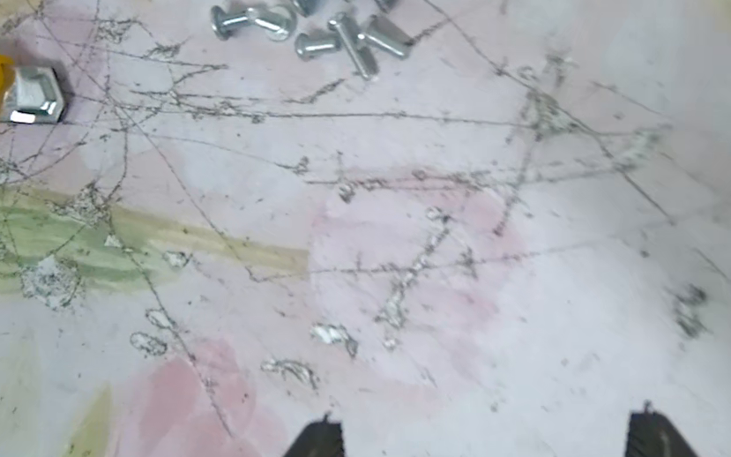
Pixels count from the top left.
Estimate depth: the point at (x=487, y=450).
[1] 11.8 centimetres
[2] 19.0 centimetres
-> 2
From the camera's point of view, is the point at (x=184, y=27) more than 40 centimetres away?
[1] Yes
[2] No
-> 2
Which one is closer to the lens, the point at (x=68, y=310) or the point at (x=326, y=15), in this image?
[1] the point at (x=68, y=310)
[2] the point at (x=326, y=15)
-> 2
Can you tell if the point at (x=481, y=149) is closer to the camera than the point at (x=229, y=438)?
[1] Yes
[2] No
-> 1
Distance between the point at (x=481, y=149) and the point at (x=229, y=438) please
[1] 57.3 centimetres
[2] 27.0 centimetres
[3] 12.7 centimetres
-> 3
